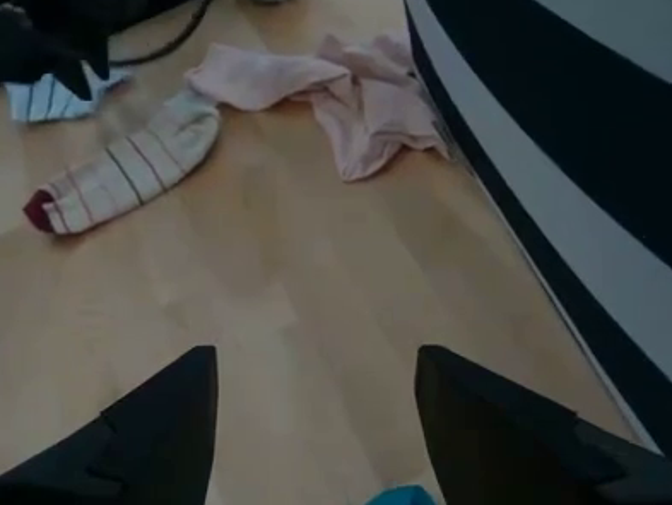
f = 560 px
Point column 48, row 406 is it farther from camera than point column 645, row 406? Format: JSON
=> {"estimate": true}
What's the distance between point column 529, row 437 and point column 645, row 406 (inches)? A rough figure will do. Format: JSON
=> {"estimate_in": 9}
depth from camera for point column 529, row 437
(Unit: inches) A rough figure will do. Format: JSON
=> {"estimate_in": 3}
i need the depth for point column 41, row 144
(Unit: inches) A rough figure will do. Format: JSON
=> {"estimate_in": 20}
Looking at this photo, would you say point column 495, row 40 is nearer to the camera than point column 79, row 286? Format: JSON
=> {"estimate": true}
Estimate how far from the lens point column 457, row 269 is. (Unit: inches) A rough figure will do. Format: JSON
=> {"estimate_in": 15}
